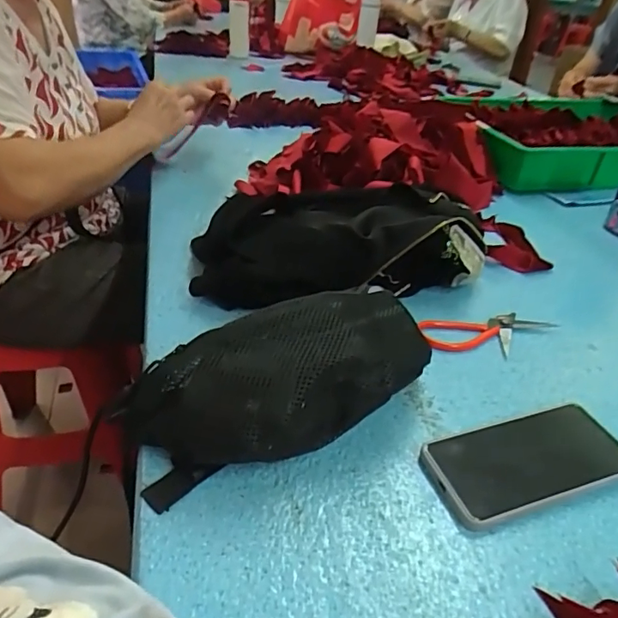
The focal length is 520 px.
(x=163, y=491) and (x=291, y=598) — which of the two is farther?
(x=163, y=491)

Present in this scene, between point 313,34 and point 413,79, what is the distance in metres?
0.496

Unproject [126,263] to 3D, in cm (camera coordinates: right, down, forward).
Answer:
(-29.2, -7.4, 82.6)

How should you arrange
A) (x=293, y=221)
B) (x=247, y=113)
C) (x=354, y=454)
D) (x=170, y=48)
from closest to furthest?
(x=354, y=454) < (x=293, y=221) < (x=247, y=113) < (x=170, y=48)

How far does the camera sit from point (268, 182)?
31.46 inches

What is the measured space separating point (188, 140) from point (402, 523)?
0.816 metres

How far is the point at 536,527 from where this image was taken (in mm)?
373

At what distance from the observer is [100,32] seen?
78.86 inches

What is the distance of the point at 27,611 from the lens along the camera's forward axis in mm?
235

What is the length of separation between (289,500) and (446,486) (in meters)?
0.120

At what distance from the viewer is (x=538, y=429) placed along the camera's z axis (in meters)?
0.433

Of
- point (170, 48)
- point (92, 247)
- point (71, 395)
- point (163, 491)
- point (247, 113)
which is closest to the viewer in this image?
point (163, 491)

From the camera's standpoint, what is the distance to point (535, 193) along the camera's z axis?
0.896 metres

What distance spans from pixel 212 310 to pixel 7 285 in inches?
14.74

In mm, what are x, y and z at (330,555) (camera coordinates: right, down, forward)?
(15, 167, 349)

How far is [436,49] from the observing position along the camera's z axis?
2.030 metres

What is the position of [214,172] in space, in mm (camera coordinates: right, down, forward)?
(-165, -238, 897)

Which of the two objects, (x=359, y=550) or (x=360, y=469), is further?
(x=360, y=469)

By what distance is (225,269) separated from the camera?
55.7 cm

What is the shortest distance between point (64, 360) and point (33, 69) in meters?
0.460

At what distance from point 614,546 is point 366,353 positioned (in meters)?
0.220

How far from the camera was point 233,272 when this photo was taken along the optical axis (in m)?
0.556

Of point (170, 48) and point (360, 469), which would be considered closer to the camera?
point (360, 469)
